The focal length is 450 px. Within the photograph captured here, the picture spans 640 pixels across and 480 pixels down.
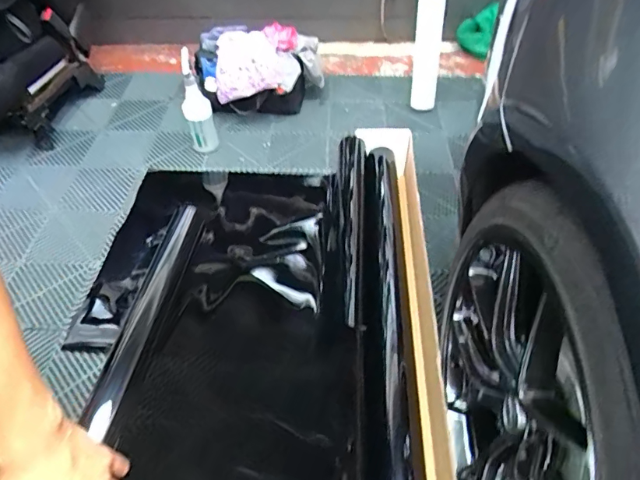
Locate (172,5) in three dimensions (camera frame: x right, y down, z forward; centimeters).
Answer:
(-55.9, -88.9, 172.1)

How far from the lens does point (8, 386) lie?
1.121 ft

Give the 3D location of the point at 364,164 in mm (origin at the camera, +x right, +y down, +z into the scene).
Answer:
(131, -221, 1327)

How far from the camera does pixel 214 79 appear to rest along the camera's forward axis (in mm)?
1520

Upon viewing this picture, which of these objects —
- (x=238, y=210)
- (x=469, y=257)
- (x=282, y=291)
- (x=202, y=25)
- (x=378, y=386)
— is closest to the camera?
(x=469, y=257)

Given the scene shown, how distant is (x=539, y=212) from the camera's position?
504 mm

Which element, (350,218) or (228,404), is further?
(350,218)

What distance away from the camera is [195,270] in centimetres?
202.1

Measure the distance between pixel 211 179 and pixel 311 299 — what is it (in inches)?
24.17

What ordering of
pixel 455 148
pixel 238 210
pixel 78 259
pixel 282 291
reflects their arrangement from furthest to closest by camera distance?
pixel 238 210
pixel 282 291
pixel 455 148
pixel 78 259

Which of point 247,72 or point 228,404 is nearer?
point 228,404

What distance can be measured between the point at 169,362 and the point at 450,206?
33.66 inches

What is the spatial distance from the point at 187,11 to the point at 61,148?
27.89 inches

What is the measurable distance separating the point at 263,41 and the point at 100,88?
70.3cm

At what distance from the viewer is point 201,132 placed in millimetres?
1499

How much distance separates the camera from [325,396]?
1.030m

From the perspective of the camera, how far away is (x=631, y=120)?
0.748 m

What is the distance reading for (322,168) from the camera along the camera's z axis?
1.420m

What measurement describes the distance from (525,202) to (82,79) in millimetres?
1727

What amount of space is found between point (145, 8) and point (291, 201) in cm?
98.2

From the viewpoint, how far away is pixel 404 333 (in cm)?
100.2

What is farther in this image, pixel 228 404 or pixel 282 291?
pixel 282 291

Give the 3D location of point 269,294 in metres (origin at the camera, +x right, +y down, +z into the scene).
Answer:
(-0.214, 0.231, 1.910)
